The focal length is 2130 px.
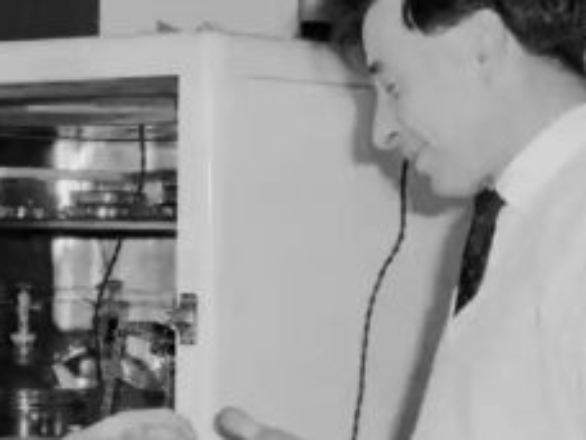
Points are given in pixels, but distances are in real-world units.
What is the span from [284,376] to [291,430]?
0.06m

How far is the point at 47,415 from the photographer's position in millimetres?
2828

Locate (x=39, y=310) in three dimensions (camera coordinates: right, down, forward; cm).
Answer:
(-35, 12, 292)

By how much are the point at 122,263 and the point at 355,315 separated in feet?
1.82

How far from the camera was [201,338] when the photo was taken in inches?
90.9

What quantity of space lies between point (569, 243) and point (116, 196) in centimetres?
128

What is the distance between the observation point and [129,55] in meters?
2.38

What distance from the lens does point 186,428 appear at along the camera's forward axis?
215 centimetres

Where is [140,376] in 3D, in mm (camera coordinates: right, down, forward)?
(-200, 205, 2773)

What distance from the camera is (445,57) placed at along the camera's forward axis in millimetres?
1748

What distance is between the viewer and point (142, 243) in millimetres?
2954

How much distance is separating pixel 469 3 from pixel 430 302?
891mm

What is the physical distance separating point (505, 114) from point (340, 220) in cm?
76

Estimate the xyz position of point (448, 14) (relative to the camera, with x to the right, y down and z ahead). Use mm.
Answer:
(124, -165, 1732)

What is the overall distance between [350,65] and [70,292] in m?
0.64

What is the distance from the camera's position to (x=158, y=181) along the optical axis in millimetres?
2790

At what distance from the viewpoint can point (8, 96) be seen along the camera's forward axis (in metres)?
2.55

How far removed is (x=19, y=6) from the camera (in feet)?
10.4

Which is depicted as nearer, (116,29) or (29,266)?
(29,266)
